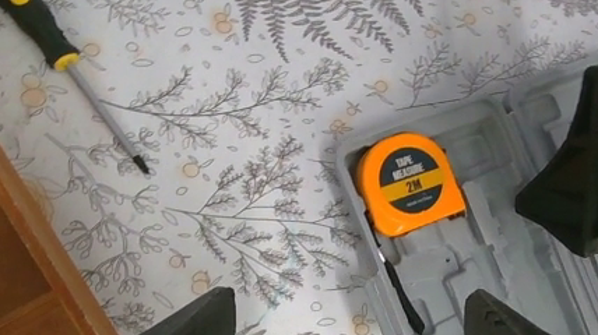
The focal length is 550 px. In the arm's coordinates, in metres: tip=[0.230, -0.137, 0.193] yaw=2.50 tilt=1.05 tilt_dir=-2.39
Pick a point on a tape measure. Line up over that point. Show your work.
Tape measure: pixel (405, 177)
Spot straight below the gripper: (264, 306)
Offset right in the picture ≈ 0.078 m
Offset up in the picture ≈ 0.076 m
Picture right, in the arm's axes = (cos(yaw), sin(yaw)) = (cos(2.50), sin(2.50)) = (-0.801, 0.598)
Picture up, in the arm's axes = (-sin(yaw), cos(yaw)) = (-0.598, -0.801)
Move = offset right · picture right + offset up · picture up = 0.078 · (-0.801, 0.598) + 0.076 · (-0.598, -0.801) = (-0.108, -0.014) m
New position = tip + move = (0.230, -0.137) + (-0.108, -0.014) = (0.122, -0.151) m
Distance to move = √((-0.108)² + (-0.014)²) = 0.109 m
Lined up before moving (within 0.02 m)? 0.109 ≥ 0.02, so no
